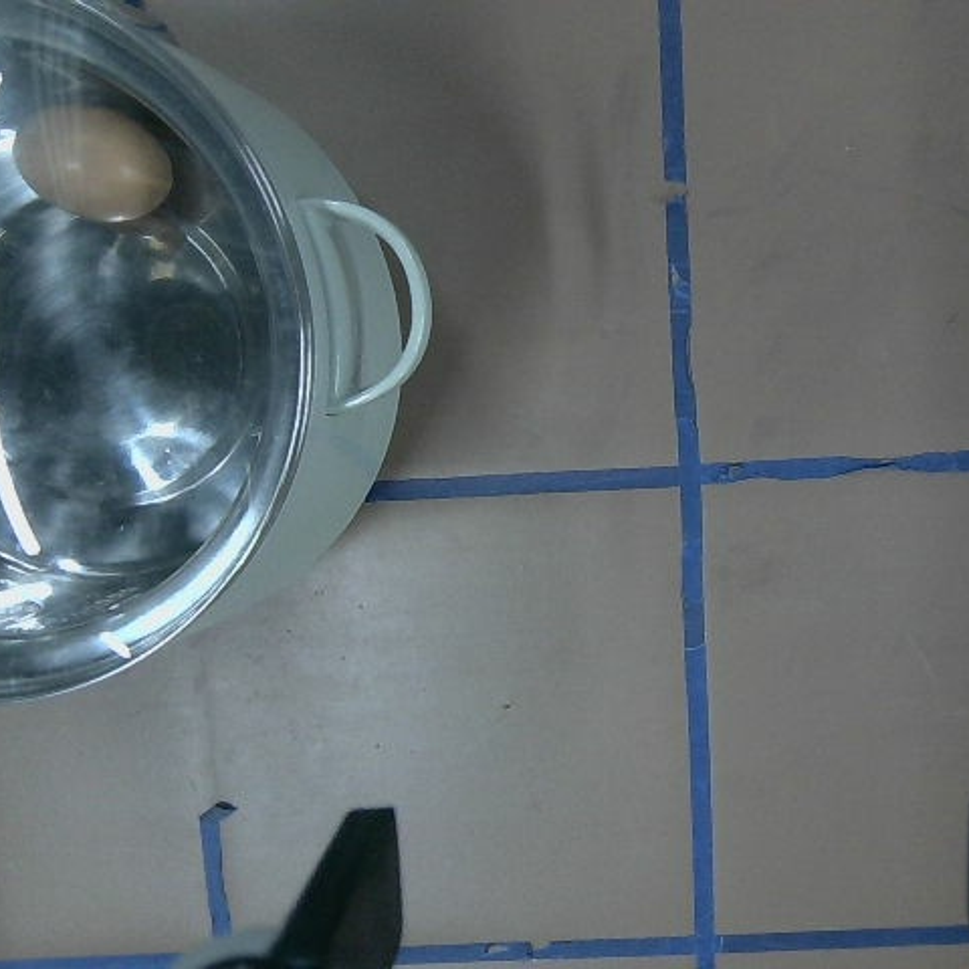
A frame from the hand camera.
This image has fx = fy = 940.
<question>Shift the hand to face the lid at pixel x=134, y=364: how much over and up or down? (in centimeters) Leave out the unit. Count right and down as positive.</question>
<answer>-21.3, -8.2</answer>
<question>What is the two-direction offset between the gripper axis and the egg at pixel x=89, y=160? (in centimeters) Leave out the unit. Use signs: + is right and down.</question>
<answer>-21.2, -15.9</answer>
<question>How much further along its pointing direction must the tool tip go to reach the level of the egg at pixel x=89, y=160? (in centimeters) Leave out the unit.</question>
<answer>21.8</answer>
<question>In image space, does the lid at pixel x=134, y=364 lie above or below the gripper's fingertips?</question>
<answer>above</answer>
